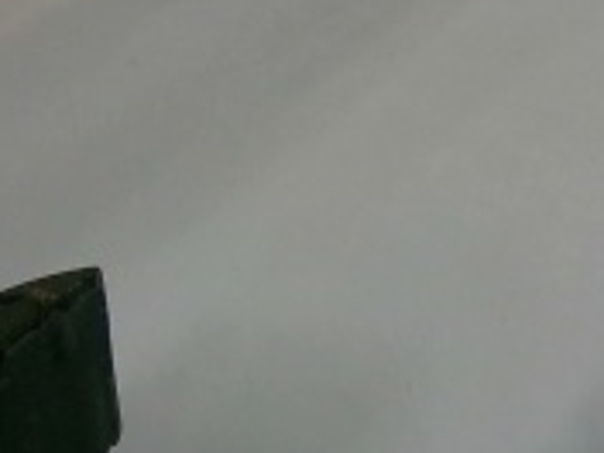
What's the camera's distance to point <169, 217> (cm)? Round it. 19
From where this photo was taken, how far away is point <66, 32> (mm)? 244
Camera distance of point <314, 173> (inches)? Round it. 8
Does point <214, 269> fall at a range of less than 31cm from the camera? Yes.
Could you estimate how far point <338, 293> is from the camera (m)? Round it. 0.18
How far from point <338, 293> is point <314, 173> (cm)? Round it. 4
